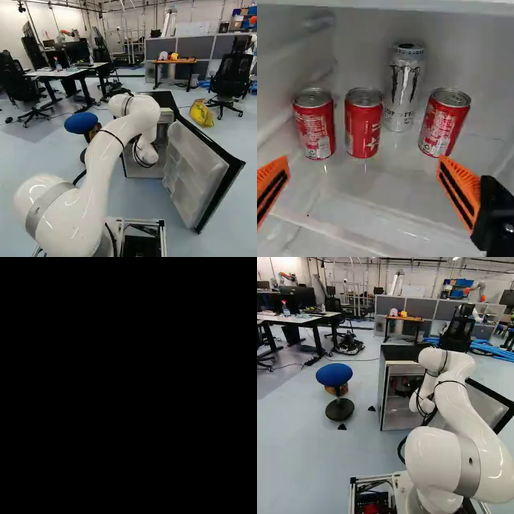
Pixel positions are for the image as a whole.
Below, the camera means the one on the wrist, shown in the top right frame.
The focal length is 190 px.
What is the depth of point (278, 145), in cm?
27.2
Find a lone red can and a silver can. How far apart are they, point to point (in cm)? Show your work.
Lone red can: at (443, 125), depth ~ 27.4 cm
Silver can: at (403, 87), depth ~ 30.8 cm
Offset across the image ~ 7.8 cm
Depth offset = 30.8 - 27.4 = 3.4 cm
Distance = sqrt(offset across the image**2 + depth offset**2) = sqrt(7.8**2 + 3.4**2) = 8.5 cm
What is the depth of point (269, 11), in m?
0.21
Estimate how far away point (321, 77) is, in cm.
34.5
